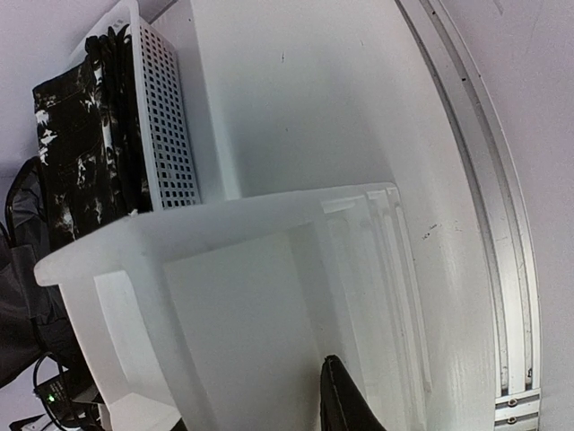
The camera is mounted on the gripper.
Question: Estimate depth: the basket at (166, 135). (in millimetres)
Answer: It's about 319 millimetres away.

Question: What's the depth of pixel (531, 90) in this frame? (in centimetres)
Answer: It's roughly 20.1 centimetres from the lens.

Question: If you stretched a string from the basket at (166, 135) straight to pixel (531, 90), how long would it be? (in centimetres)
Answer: Roughly 37.6 centimetres.

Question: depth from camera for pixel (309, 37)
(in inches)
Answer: Depth: 11.5 inches.

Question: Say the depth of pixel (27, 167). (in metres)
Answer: Close to 0.449 metres.

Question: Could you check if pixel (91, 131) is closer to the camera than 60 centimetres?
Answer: Yes

